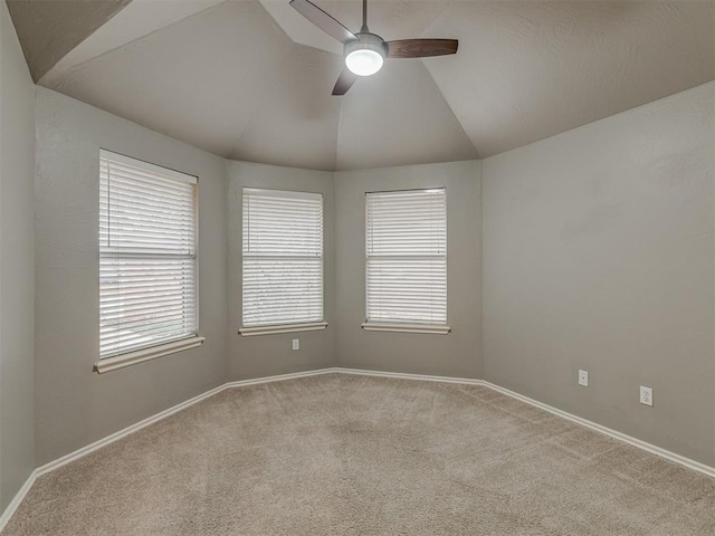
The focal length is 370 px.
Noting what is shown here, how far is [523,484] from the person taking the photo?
7.06 ft

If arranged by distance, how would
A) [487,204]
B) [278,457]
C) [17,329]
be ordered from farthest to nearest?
[487,204]
[278,457]
[17,329]

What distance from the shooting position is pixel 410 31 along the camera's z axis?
2605 mm

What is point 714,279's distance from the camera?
2254mm

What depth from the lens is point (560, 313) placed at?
10.4 ft

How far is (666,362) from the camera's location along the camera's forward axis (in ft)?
8.14

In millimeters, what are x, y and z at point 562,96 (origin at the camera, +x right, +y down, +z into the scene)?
(1541, -1289, 2773)

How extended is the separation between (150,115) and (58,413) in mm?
2208

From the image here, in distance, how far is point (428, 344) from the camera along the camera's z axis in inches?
160

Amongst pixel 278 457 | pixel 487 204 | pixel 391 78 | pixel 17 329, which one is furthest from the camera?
pixel 487 204

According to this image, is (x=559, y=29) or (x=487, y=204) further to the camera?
(x=487, y=204)

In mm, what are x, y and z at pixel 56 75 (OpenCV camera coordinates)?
(-1846, -1181, 2262)

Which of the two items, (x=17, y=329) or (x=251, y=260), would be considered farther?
(x=251, y=260)

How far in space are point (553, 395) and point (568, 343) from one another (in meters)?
0.50

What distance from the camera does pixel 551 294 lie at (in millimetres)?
3232

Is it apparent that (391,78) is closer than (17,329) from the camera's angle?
No

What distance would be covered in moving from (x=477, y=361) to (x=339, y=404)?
1.58m

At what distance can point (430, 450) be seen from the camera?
8.33 feet

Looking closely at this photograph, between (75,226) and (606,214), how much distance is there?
3805mm

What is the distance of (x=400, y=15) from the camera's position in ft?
8.08

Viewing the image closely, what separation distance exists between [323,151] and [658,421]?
3.62 m

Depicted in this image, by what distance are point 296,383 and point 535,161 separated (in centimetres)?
322

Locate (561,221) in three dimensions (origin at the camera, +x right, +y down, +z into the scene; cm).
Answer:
(173, -39, 314)
